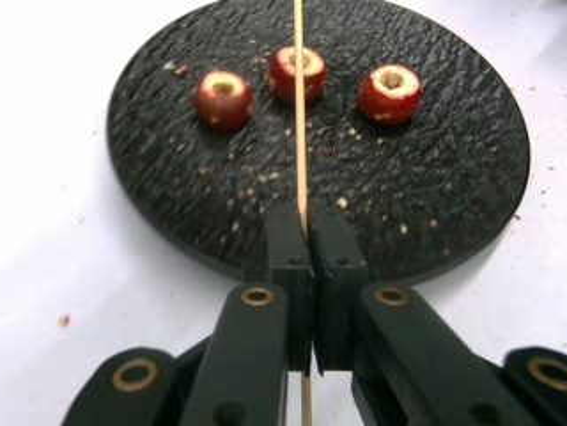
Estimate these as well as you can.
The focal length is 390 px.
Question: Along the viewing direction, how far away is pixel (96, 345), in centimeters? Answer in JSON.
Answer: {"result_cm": 14.9}

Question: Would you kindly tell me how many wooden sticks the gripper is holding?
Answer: Just one.

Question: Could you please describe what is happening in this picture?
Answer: A black gripper holds a thin wooden stick upright in front of a round, dark, textured plate. Three small red items with pale, hollowed-out tops sit on the plate, with crumbs scattered around them. The surface underneath is white.

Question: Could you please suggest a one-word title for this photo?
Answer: Skewering

